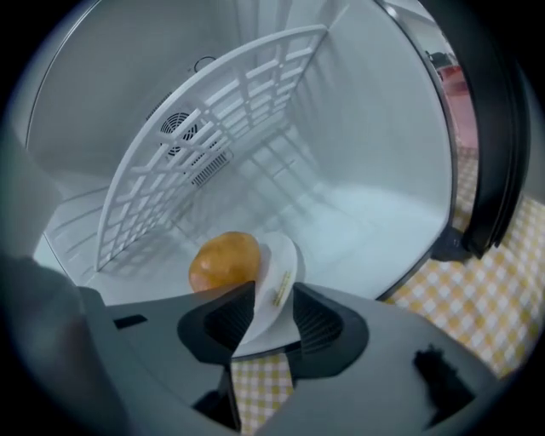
**Question:** In this picture, how far from the camera is the orange fruit at pixel <223, 260>? Give it in millimetres. Roughly is fine. Number only.
**Answer:** 118

**Question:** The orange fruit at pixel <223, 260> is how far from point <363, 121>? Give it in millimetres. Roughly is fine. Number only.
**Answer:** 184

**Question:** Is point <363, 121> more remote from the camera than point <254, 192>?
**Answer:** No

**Question:** Okay, point <195, 189> versus point <356, 118>: which one's closer to the camera?
**Answer:** point <356, 118>

**Question:** For my depth test, please say which of point <340, 108> and point <327, 196> is the farther object.
**Answer:** point <327, 196>

**Question:** Point <227, 193> — depth? Give it in millimetres. Roughly is fine. Number only.
**Answer:** 235

**Question:** how far is point <327, 196> from point <195, 189> in real life
Give it in millimetres. Roughly is fine. Number only.
**Answer:** 245

